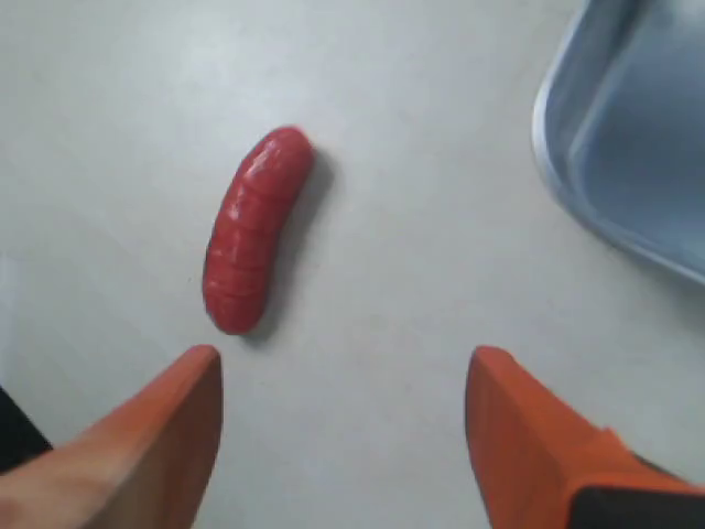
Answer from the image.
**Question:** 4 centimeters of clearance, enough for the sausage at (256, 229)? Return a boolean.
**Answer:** true

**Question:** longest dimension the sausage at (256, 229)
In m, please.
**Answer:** Around 0.091 meters, longest side.

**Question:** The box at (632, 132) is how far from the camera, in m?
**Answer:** About 0.212 meters from the camera.

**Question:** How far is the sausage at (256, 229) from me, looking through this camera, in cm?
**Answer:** I'd say 22.9 centimeters.

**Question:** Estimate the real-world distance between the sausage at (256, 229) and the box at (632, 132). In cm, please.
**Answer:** approx 15.5 centimeters

